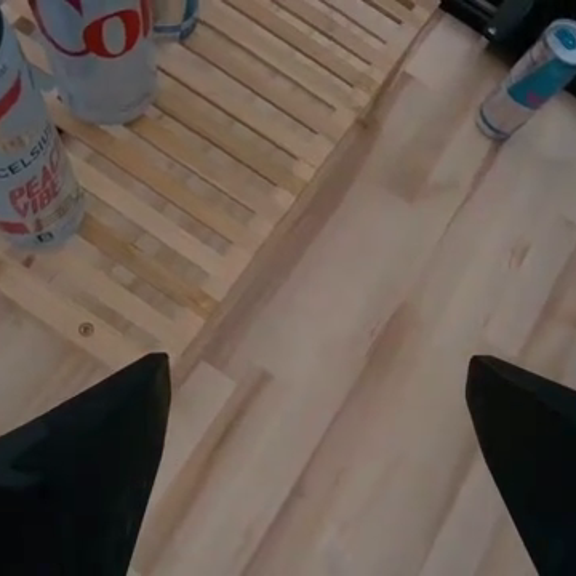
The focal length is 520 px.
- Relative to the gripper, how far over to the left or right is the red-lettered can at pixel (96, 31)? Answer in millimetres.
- 108 mm to the left
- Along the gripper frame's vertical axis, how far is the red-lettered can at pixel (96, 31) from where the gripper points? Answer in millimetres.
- 92 mm up
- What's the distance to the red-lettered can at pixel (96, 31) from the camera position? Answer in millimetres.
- 269 mm
